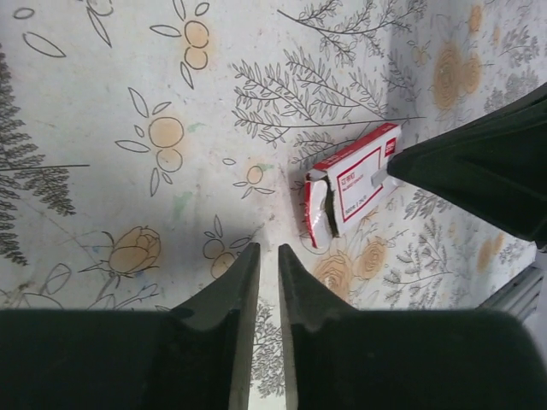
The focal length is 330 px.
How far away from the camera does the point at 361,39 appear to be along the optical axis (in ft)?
0.57

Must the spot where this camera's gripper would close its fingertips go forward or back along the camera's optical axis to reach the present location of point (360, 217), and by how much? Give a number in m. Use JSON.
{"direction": "forward", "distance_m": 0.034}

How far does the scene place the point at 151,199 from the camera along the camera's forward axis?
119 millimetres

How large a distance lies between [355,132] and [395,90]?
1.73 inches

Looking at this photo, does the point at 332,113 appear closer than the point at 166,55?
No

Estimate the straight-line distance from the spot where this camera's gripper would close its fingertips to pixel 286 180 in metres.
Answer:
0.04

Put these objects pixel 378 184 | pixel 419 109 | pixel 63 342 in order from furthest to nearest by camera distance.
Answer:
1. pixel 419 109
2. pixel 378 184
3. pixel 63 342

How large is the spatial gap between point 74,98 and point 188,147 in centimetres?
3.9

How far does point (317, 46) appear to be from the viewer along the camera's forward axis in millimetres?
154

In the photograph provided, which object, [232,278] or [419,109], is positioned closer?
[232,278]

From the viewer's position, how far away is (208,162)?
0.13 metres

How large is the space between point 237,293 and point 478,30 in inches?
11.17

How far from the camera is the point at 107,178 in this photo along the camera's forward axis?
10.8 centimetres

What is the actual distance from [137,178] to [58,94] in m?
0.03

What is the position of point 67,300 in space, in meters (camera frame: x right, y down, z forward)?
(-0.068, 0.030, 0.108)

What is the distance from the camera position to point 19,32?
0.09 m

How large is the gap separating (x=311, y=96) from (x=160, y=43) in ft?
0.24

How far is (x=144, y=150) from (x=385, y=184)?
140 mm

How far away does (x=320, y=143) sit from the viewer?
0.552 ft

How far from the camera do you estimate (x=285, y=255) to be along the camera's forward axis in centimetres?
12.6

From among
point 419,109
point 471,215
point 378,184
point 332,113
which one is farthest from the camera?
point 471,215

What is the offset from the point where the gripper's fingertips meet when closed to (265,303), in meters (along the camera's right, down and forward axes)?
(-0.001, 0.028, 0.016)

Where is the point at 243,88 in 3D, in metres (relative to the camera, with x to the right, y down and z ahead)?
(-0.013, -0.049, 0.134)

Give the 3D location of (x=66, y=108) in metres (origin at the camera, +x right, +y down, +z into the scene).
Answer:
(-0.062, -0.030, 0.098)

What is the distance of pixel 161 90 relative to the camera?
11.4 cm

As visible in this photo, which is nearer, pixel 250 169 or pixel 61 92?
pixel 61 92

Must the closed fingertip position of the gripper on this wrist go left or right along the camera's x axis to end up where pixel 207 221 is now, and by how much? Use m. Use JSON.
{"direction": "left", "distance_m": 0.024}
